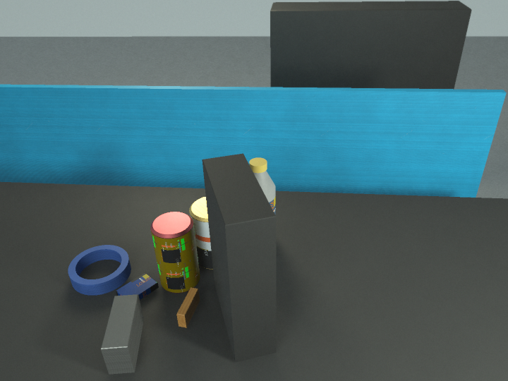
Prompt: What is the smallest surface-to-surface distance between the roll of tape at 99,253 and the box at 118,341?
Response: About 71 millimetres.

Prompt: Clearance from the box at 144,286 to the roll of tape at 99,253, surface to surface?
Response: About 15 millimetres.

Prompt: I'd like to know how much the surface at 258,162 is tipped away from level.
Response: About 1 deg.

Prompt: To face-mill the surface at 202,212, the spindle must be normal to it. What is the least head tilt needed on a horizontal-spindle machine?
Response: About 90 deg.

